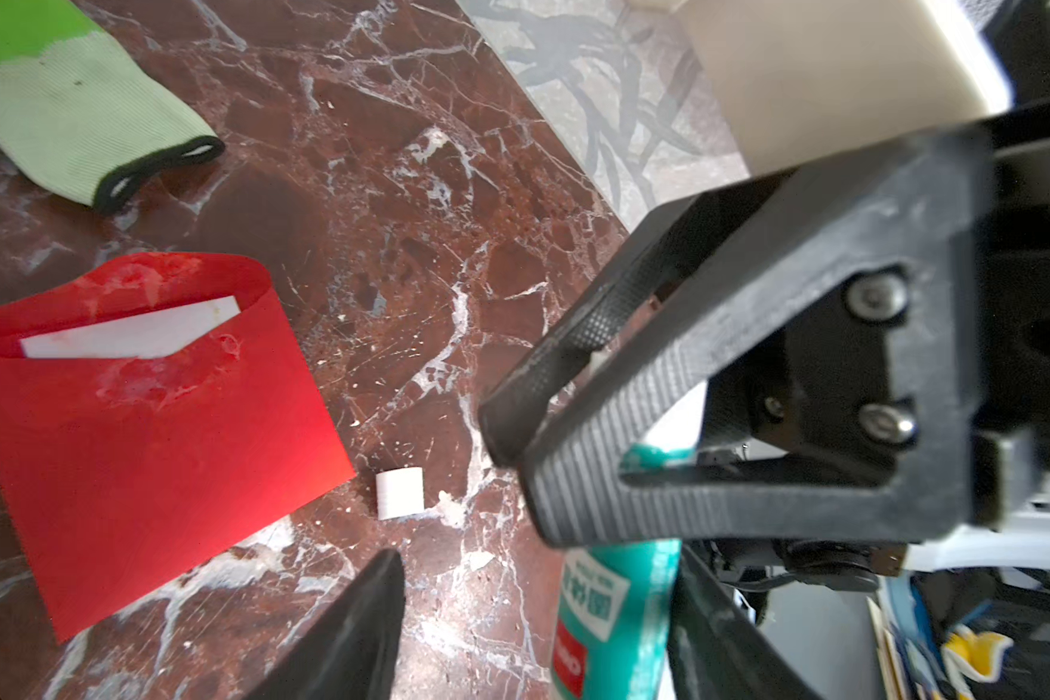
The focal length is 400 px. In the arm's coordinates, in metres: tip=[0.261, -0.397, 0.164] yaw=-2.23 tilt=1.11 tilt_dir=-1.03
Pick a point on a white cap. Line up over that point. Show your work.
White cap: at (399, 492)
Going straight down, the gripper lands at: (532, 567)
Error right in the image ≈ 0.011 m, after correcting for the viewing angle (in raw pixels, the point is left of the landing spot)
Error up in the image ≈ 0.036 m
Image right, in the arm's axes = (cos(yaw), sin(yaw)) = (cos(-2.23), sin(-2.23)) = (-0.612, -0.790)
Image up, in the arm's axes = (-sin(yaw), cos(yaw)) = (0.790, -0.612)
Move = error right × image right + error up × image up = 0.011 × (-0.612, -0.790) + 0.036 × (0.790, -0.612) = (0.022, -0.031) m
Goal = tip + move = (0.261, -0.397) + (0.022, -0.031) = (0.283, -0.428) m
Distance to move = √(0.022² + (-0.031)²) = 0.038 m
Already lined up (within 0.02 m)? 0.038 ≥ 0.02, so no
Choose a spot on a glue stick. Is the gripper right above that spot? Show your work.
Glue stick: at (614, 610)
Going straight down, the gripper lands at: (532, 567)
Error right in the image ≈ 0.003 m
Error up in the image ≈ -0.008 m
Image right, in the arm's axes = (cos(yaw), sin(yaw)) = (cos(-2.23), sin(-2.23)) = (-0.612, -0.790)
Image up, in the arm's axes = (-sin(yaw), cos(yaw)) = (0.790, -0.612)
Move = error right × image right + error up × image up = 0.003 × (-0.612, -0.790) + (-0.008) × (0.790, -0.612) = (-0.008, 0.003) m
Goal = tip + move = (0.261, -0.397) + (-0.008, 0.003) = (0.253, -0.394) m
Distance to move = √((-0.008)² + 0.003²) = 0.009 m
Lined up (within 0.02 m)? 0.009 < 0.02, so yes
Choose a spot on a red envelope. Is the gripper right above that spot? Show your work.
Red envelope: at (147, 429)
Going straight down, the gripper lands at: (532, 567)
Error right in the image ≈ -0.098 m
Error up in the image ≈ 0.052 m
Image right, in the arm's axes = (cos(yaw), sin(yaw)) = (cos(-2.23), sin(-2.23)) = (-0.612, -0.790)
Image up, in the arm's axes = (-sin(yaw), cos(yaw)) = (0.790, -0.612)
Move = error right × image right + error up × image up = -0.098 × (-0.612, -0.790) + 0.052 × (0.790, -0.612) = (0.101, 0.046) m
Goal = tip + move = (0.261, -0.397) + (0.101, 0.046) = (0.362, -0.351) m
Distance to move = √(0.101² + 0.046²) = 0.111 m
Lined up (within 0.02 m)? 0.111 ≥ 0.02, so no
